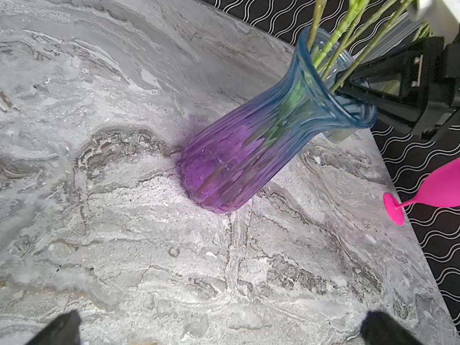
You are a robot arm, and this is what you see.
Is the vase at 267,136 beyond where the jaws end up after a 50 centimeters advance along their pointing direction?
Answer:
No
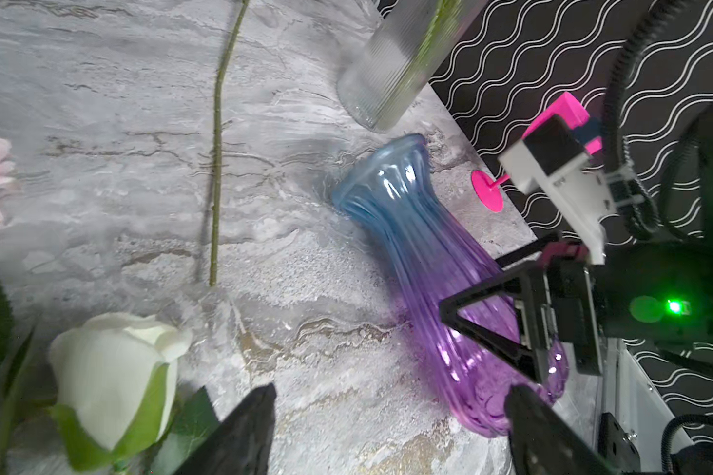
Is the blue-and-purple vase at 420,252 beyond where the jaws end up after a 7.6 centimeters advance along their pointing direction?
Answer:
Yes
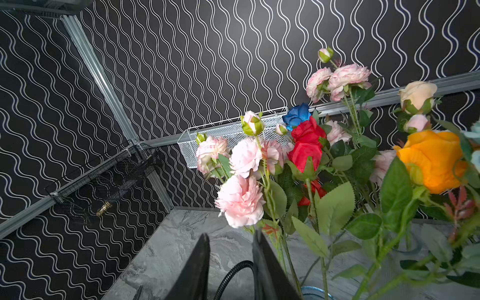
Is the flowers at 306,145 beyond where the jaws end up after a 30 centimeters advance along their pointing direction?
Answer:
No
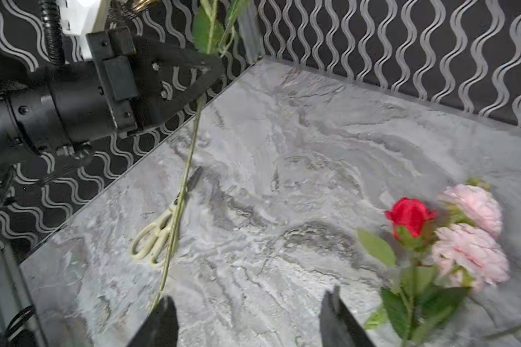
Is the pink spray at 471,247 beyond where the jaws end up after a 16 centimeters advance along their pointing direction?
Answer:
Yes
